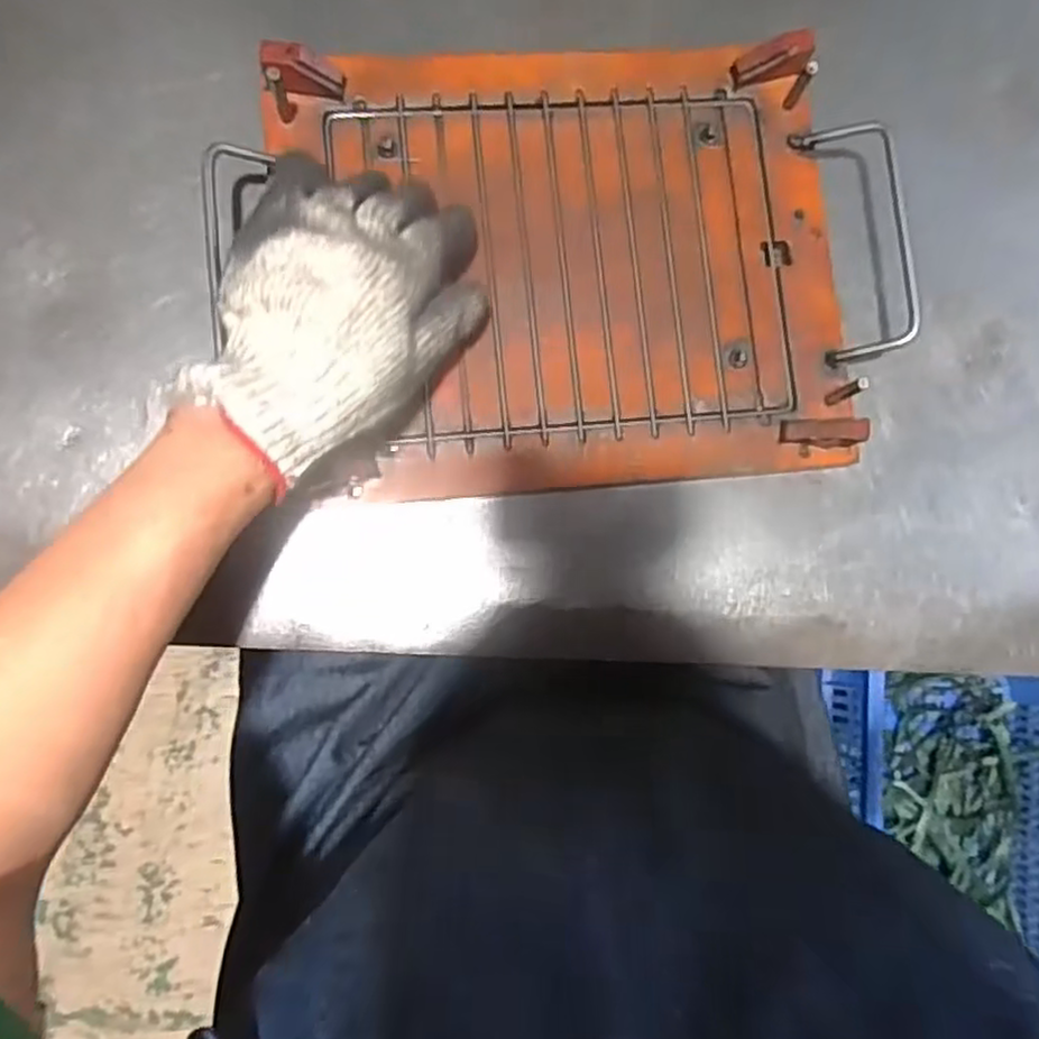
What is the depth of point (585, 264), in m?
0.410
